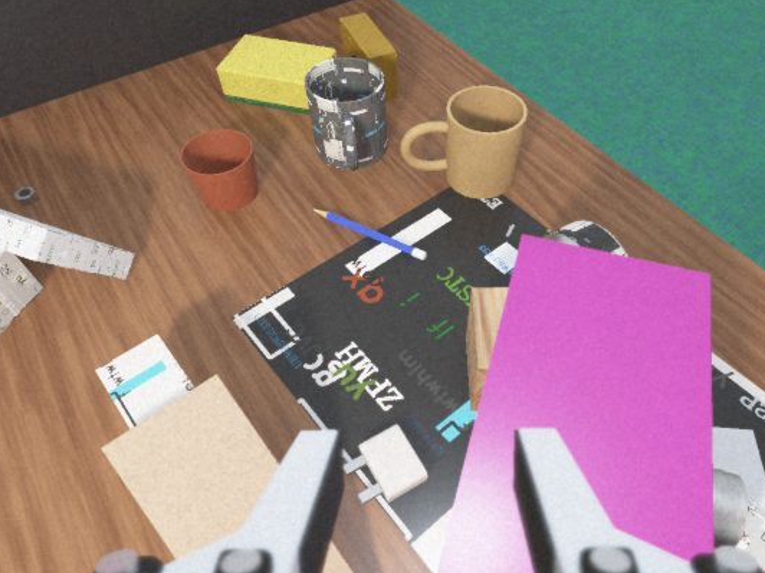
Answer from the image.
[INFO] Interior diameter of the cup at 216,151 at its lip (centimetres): 6.0 cm
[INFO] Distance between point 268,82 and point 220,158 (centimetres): 10.8 cm
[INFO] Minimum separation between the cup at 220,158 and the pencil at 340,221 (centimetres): 6.0 cm
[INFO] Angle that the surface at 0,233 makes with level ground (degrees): 31 degrees
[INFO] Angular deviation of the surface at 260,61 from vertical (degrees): 90 degrees
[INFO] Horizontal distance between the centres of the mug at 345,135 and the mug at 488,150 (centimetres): 13.5 cm
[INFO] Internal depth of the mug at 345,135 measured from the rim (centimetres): 7.4 cm
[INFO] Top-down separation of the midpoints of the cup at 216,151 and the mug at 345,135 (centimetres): 12.9 cm
